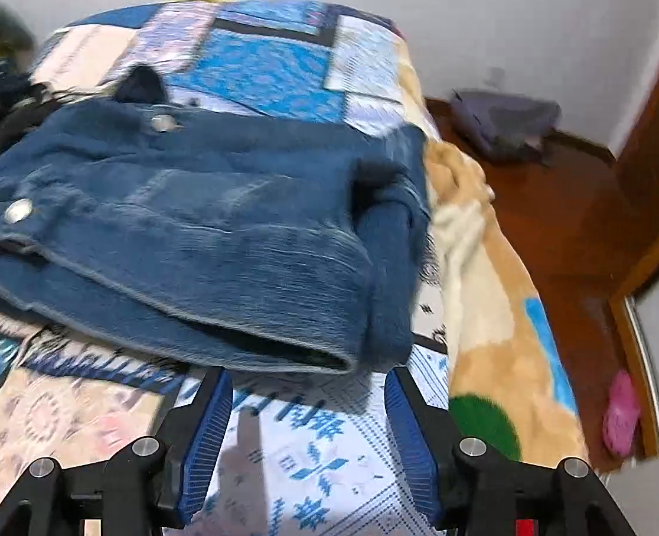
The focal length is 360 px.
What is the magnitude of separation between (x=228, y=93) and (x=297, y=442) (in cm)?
45.1

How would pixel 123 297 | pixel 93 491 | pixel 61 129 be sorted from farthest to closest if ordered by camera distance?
pixel 61 129 → pixel 123 297 → pixel 93 491

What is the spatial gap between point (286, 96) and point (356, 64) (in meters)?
0.173

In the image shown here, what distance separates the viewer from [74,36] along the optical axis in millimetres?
481

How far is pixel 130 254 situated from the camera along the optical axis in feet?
0.494

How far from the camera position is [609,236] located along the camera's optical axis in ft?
3.814

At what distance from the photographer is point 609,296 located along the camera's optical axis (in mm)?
966

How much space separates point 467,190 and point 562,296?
87.0 centimetres

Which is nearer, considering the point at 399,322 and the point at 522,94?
the point at 399,322

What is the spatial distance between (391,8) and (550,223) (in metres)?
0.995

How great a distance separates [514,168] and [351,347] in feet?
4.774

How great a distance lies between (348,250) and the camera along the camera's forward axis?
13.6 cm

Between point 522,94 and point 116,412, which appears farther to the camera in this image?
point 522,94

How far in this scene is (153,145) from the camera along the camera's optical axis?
27.6cm

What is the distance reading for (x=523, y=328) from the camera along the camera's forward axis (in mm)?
229

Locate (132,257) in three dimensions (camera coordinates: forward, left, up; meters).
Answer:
(0.150, 0.090, 0.006)

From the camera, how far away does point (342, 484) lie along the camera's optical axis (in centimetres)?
12.4

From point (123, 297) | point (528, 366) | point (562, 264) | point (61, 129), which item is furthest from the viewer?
point (562, 264)

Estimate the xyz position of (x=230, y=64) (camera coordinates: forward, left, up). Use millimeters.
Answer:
(510, 155, 333)

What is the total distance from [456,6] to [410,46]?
0.275 meters

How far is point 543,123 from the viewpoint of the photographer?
117.5 centimetres

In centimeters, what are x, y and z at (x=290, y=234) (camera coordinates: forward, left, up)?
(14.0, 1.5, 1.3)

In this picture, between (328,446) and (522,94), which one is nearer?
(328,446)
